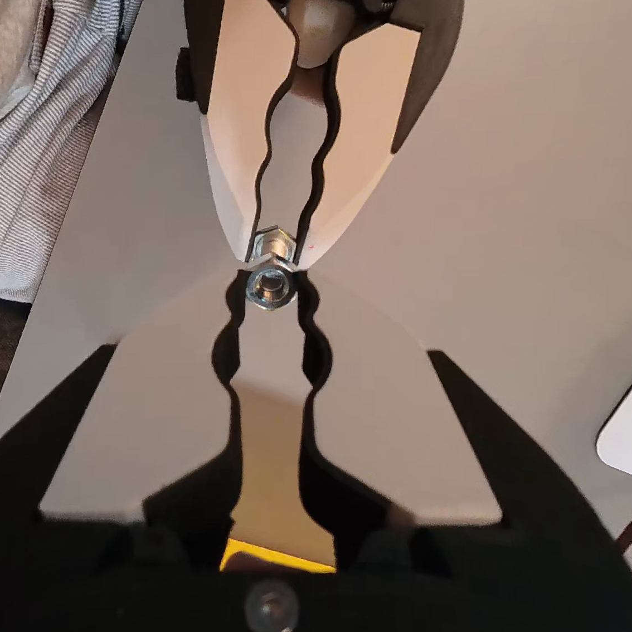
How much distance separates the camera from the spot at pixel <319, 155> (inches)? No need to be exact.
7 in
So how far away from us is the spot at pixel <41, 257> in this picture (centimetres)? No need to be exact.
36 cm
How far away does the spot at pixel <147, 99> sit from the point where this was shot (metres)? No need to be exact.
0.27 m
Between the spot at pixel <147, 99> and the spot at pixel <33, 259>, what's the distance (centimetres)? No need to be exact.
18 cm
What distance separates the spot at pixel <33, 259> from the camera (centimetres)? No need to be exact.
36 cm
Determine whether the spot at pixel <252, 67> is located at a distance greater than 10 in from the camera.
no
